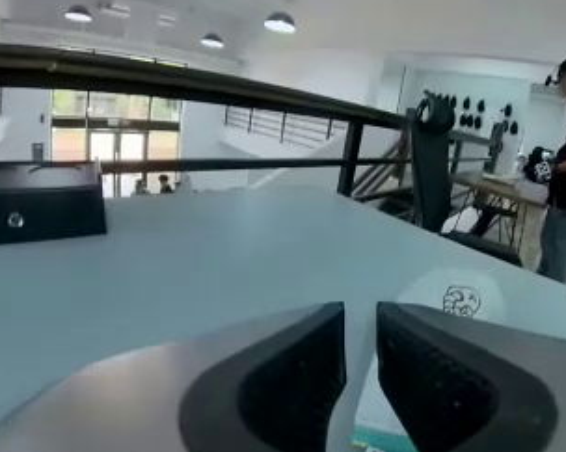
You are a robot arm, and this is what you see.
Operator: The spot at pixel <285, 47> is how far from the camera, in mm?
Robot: Approximately 5639 mm
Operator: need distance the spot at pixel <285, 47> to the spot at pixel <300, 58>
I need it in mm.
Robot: Approximately 592 mm
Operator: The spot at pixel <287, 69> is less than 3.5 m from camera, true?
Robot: No
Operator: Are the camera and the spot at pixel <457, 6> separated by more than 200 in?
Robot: No
